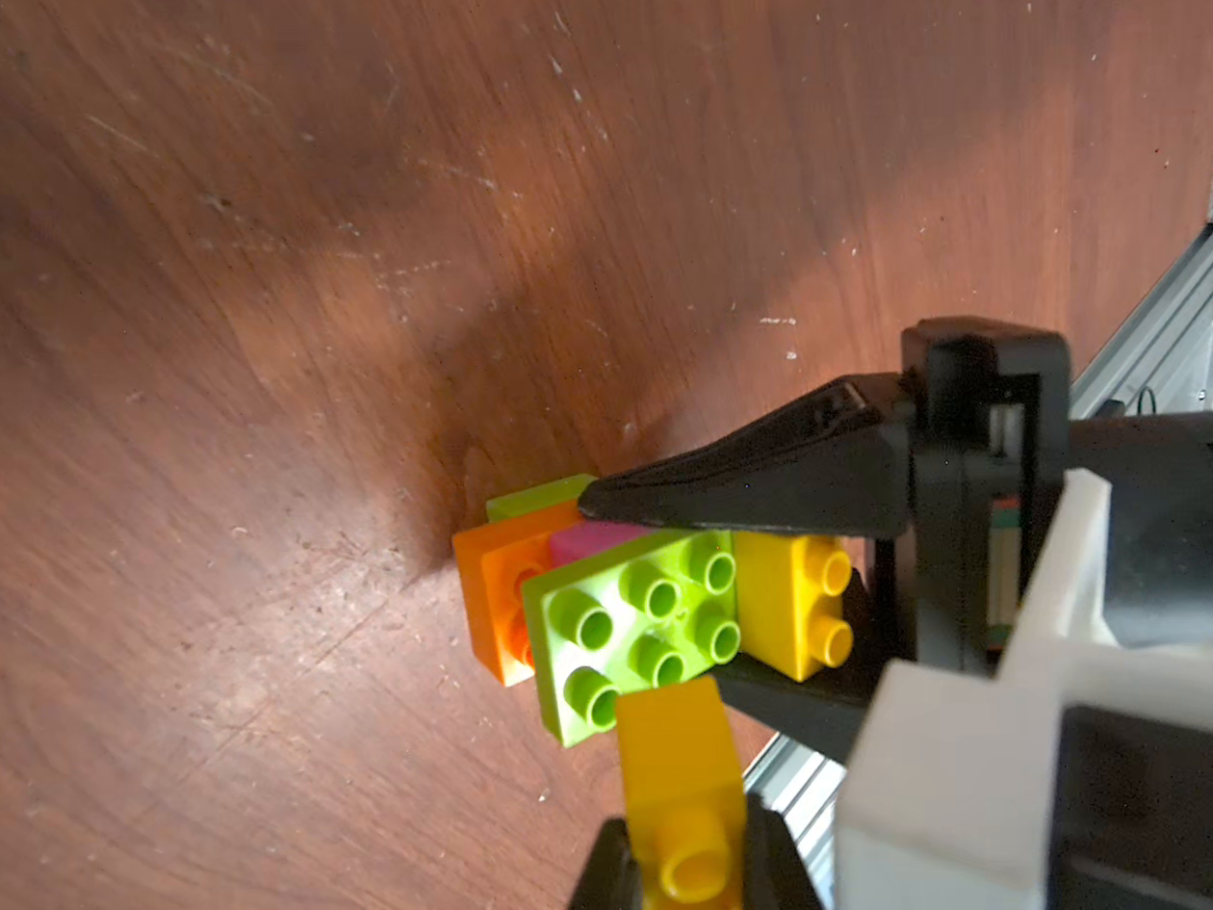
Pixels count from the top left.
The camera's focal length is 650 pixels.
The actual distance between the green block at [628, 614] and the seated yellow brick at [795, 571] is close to 39mm.
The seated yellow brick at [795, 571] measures 25mm across.
